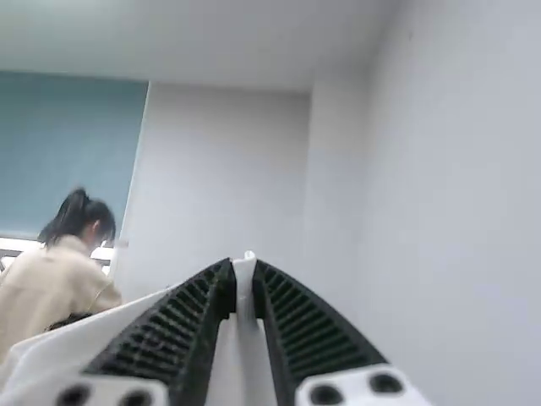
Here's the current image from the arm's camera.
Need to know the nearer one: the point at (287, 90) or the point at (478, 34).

point at (478, 34)

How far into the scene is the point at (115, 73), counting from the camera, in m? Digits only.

1.78

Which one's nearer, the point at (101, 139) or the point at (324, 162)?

point at (324, 162)

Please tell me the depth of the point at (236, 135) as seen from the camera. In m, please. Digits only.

1.66

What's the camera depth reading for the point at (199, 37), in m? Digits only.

1.47

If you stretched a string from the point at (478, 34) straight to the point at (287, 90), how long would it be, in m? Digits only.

1.00

